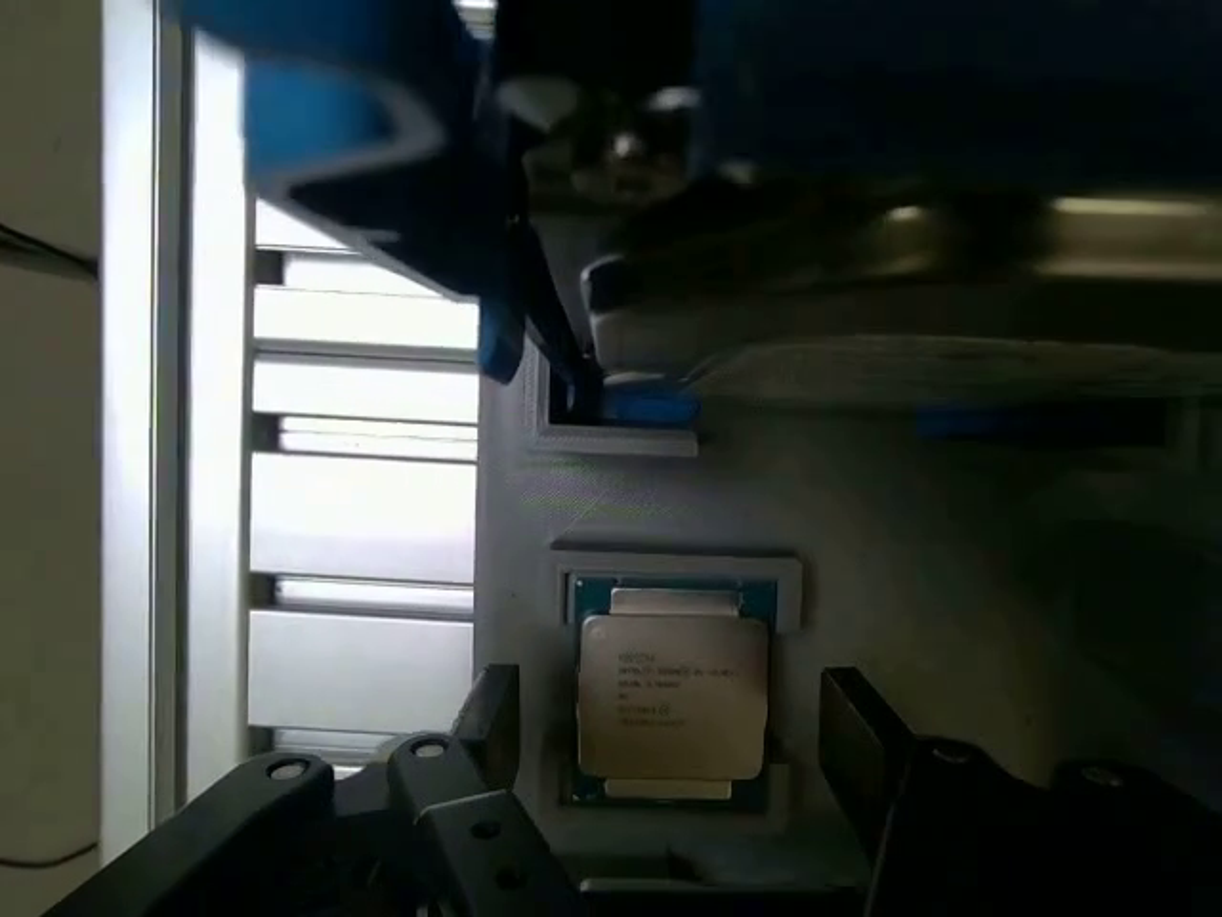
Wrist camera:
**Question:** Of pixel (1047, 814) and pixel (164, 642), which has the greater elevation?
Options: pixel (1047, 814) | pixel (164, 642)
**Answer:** pixel (1047, 814)

